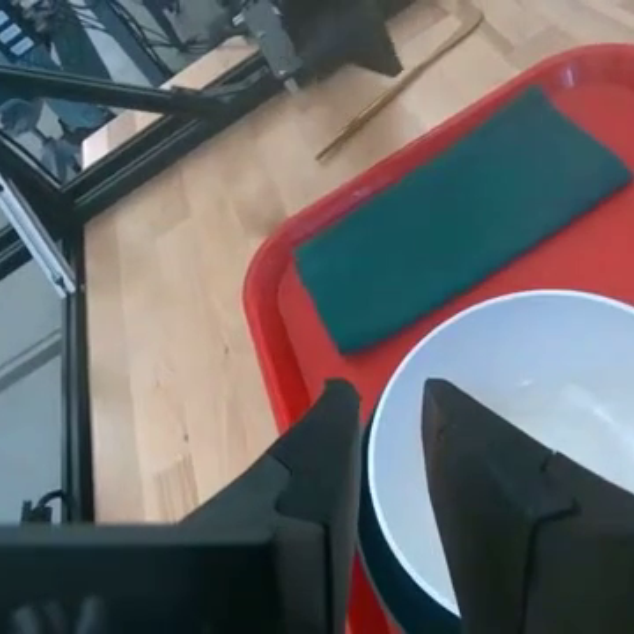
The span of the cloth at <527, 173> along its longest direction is 235 mm.
